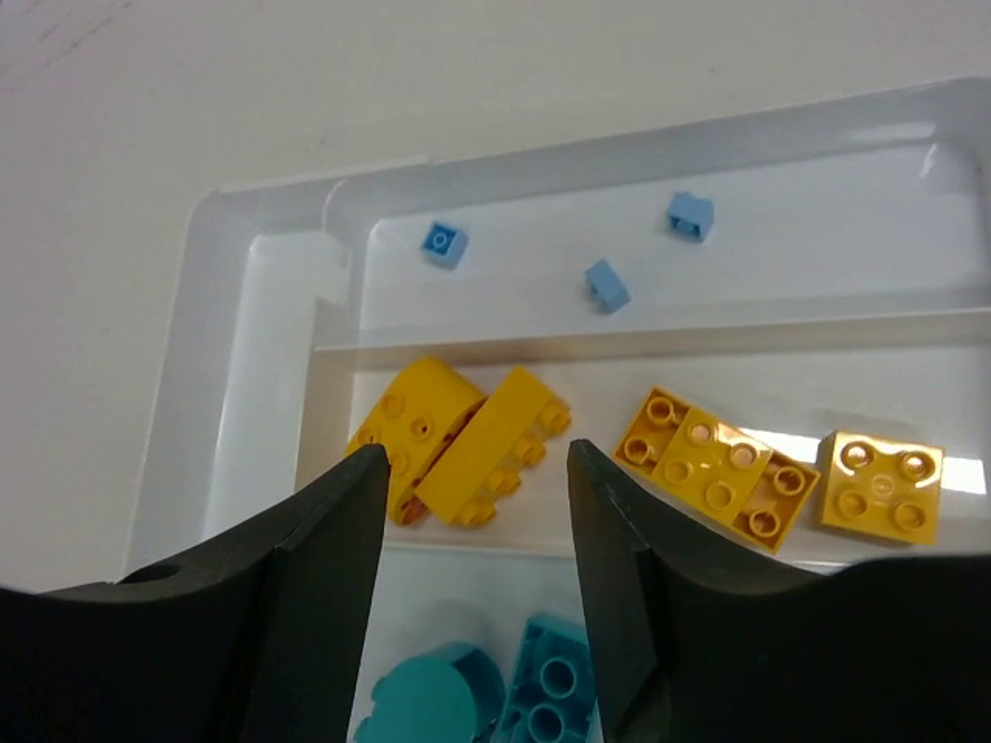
### If the camera stays put, does the blue square lego near (x=689, y=212) need to go right or left to end up horizontally centred?
[A] left
[B] right
A

### Is the blue square lego near (x=689, y=212) too wide for the jaws at an opening of 4 cm?
[A] No
[B] Yes
A

